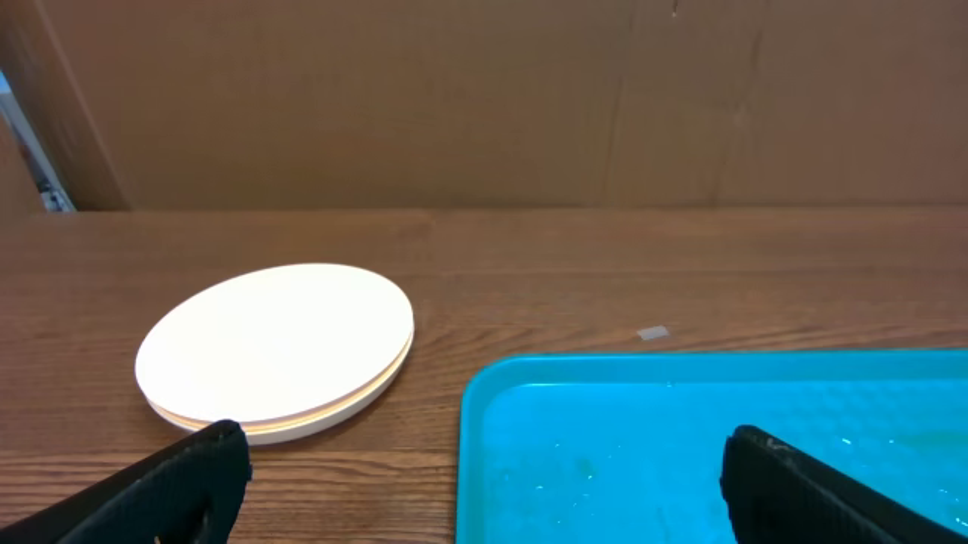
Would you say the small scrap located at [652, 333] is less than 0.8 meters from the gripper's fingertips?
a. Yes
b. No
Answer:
a. Yes
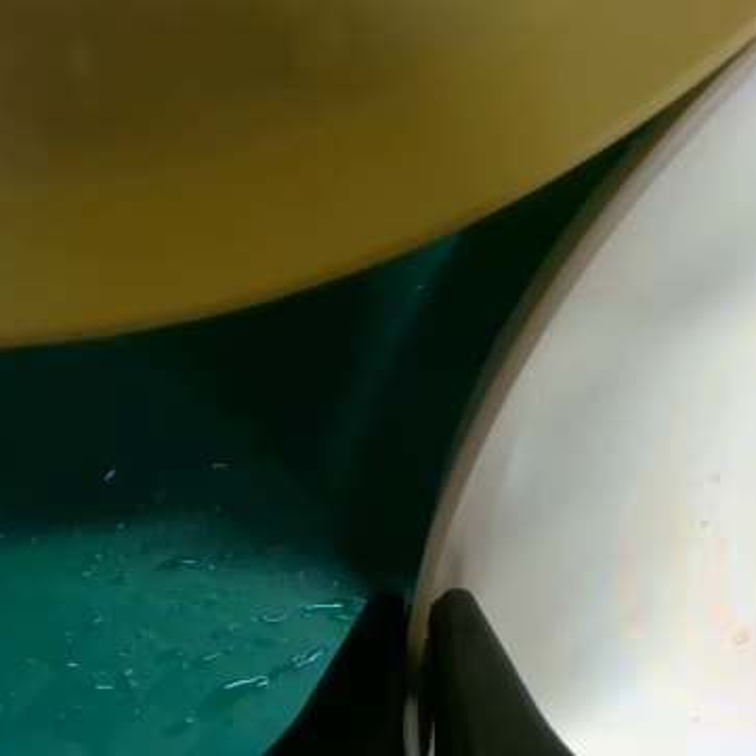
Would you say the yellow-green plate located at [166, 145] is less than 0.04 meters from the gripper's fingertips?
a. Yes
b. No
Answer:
b. No
